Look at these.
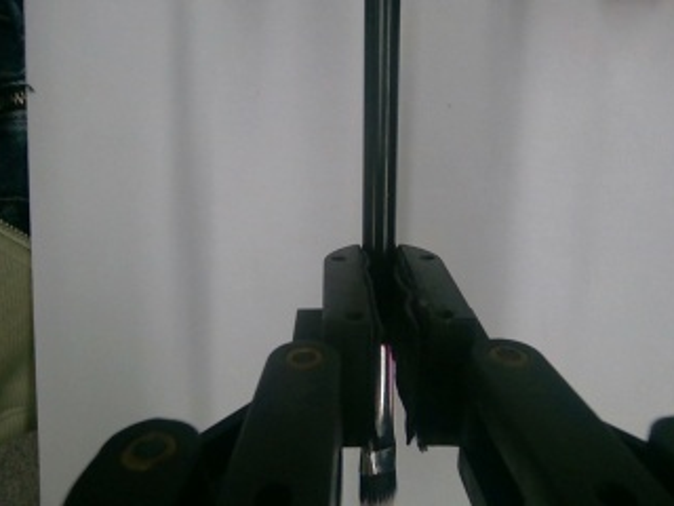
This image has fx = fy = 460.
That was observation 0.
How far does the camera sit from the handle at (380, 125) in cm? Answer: 7.8
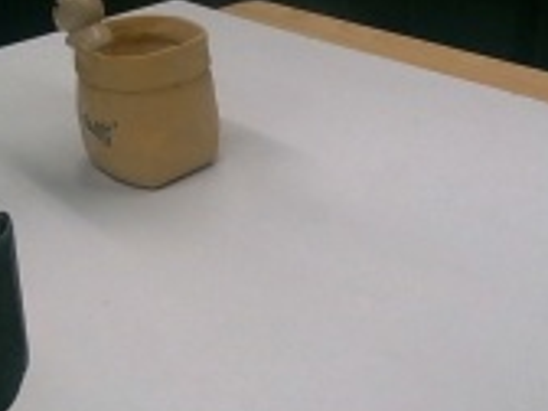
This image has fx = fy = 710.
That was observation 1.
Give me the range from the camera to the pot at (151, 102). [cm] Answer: 37.3
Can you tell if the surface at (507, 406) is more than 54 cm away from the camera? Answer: no
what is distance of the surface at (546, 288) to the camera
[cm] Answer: 30.1
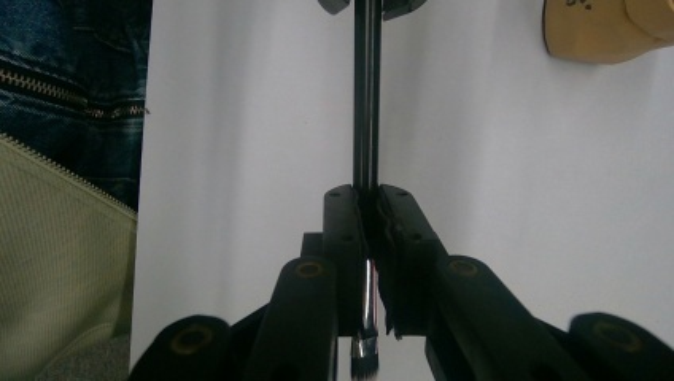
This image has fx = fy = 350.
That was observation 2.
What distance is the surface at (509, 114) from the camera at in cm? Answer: 23.8
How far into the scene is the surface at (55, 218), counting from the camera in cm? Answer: 18.4
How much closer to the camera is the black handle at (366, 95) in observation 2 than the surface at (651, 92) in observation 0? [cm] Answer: 15.5
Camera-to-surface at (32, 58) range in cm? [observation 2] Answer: 15.8
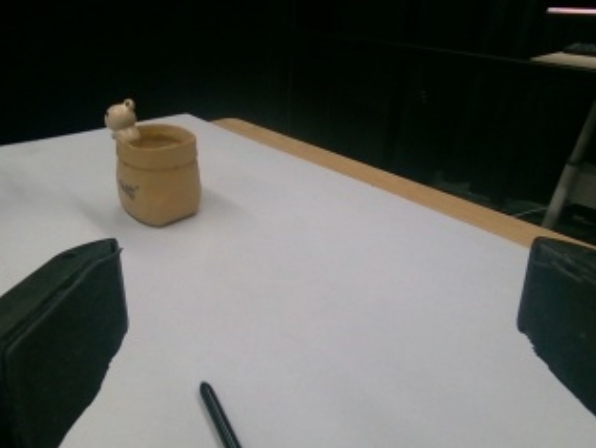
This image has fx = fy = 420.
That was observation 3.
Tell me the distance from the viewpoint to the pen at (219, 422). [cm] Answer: 21.1
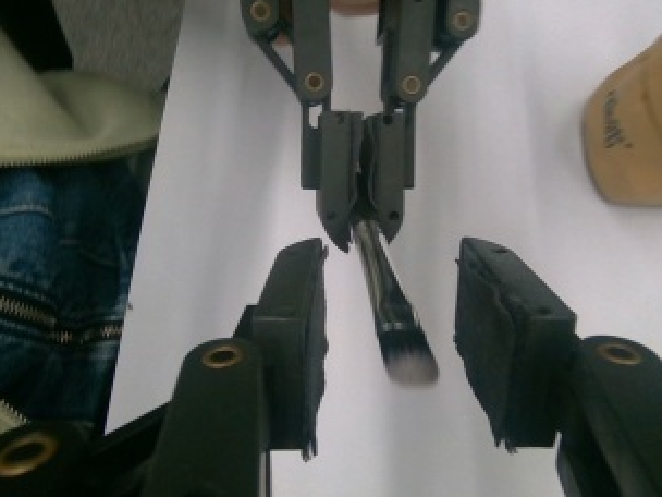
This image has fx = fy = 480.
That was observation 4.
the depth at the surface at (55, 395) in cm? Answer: 24.6
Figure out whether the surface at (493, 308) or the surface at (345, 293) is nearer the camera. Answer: surface at (493, 308)
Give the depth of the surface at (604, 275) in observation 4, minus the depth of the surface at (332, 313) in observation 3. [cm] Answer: -4.5
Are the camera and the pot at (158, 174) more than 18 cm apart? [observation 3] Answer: yes
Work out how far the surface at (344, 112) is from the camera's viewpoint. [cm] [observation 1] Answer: 46.9
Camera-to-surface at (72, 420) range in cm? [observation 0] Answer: 20.9
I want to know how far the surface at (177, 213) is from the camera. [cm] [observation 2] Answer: 21.1
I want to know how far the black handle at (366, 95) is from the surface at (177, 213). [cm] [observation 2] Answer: 17.2
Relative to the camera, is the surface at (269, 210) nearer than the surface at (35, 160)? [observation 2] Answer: no
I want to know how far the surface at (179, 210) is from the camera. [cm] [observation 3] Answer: 39.2
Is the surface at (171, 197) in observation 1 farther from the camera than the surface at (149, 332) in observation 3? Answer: yes
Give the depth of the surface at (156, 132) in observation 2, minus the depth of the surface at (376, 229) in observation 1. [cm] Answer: -14.4
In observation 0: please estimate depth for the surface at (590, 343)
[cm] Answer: 24.7
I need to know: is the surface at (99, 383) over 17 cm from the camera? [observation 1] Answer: yes
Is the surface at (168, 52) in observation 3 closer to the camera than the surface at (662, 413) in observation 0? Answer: no
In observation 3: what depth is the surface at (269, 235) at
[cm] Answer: 38.6
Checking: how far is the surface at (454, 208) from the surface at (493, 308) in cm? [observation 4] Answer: 18.4
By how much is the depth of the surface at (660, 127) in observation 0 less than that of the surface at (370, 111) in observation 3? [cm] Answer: 133.8
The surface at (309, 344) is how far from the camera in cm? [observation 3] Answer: 27.0
